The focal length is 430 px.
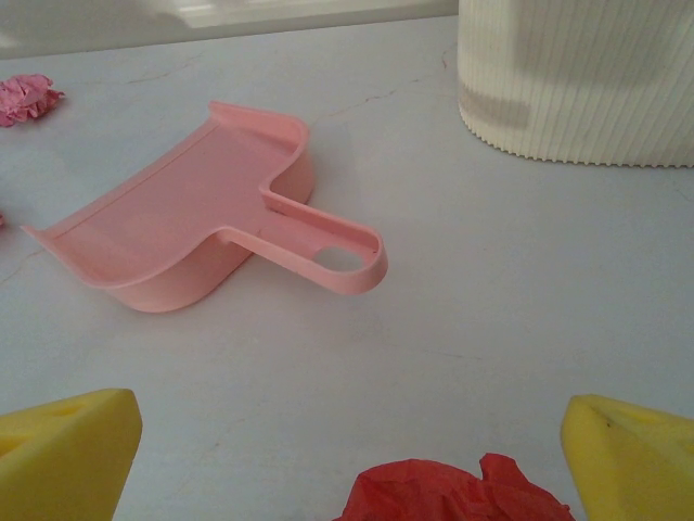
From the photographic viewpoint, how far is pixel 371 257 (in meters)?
0.16

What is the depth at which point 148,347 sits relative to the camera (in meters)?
0.19

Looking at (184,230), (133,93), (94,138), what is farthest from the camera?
(133,93)

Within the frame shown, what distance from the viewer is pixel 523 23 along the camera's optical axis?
176 mm

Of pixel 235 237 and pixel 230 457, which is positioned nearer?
pixel 230 457

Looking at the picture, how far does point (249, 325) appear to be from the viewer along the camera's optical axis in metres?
0.19

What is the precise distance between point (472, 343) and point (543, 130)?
0.377ft

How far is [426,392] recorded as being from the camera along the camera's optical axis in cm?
16.2

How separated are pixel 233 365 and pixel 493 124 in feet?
0.58

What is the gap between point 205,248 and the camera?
187mm

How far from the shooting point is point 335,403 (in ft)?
0.54

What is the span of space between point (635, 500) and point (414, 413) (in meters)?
0.09

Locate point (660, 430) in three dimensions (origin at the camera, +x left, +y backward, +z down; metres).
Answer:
(-0.056, -0.075, 0.030)

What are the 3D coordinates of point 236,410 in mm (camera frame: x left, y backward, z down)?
(43, -168, 59)

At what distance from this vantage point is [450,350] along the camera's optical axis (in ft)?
0.56

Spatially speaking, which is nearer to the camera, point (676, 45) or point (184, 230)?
point (676, 45)

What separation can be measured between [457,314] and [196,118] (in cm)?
23.7

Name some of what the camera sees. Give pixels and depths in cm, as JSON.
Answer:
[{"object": "red scrap", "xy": [455, 494], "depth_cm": 11.2}, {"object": "pale ribbed waste bin", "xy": [580, 81], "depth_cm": 18.2}, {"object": "pink dustpan", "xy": [185, 232], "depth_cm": 23.4}]
